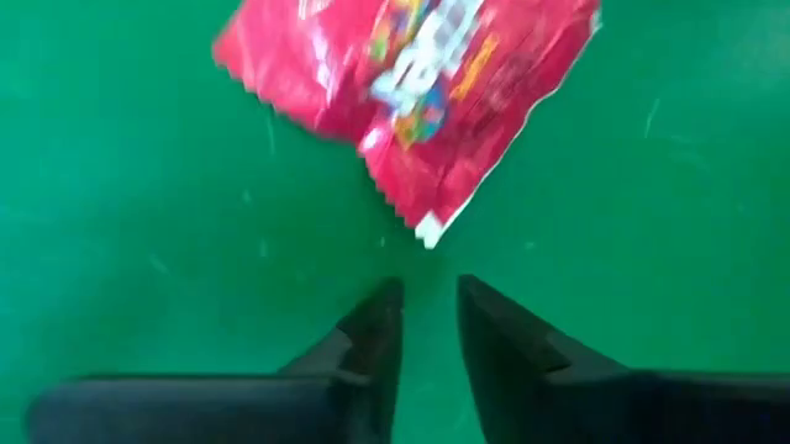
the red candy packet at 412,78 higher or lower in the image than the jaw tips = higher
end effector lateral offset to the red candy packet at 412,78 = left by 6 millimeters
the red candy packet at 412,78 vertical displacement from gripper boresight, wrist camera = up by 56 millimeters
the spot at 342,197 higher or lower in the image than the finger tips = higher
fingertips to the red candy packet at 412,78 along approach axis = 10 millimeters
